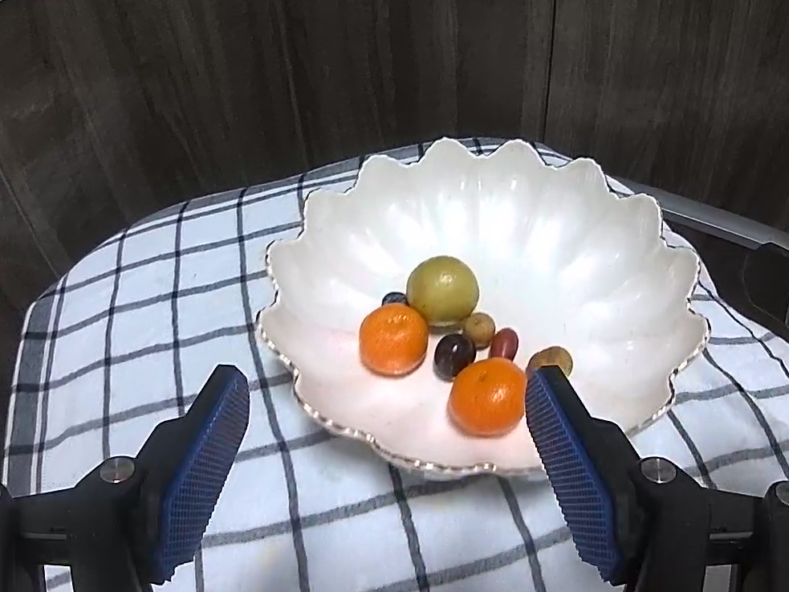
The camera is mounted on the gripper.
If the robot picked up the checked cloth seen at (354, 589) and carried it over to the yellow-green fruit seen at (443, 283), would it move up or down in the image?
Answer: Up.
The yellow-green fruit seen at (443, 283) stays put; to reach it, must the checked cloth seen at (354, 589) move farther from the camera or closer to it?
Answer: Farther.
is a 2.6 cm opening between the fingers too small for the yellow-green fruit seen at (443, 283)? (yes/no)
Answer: Yes.
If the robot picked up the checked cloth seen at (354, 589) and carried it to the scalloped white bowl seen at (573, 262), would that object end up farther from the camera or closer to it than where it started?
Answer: Farther.
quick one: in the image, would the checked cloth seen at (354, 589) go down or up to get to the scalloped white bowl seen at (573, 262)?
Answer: Up.
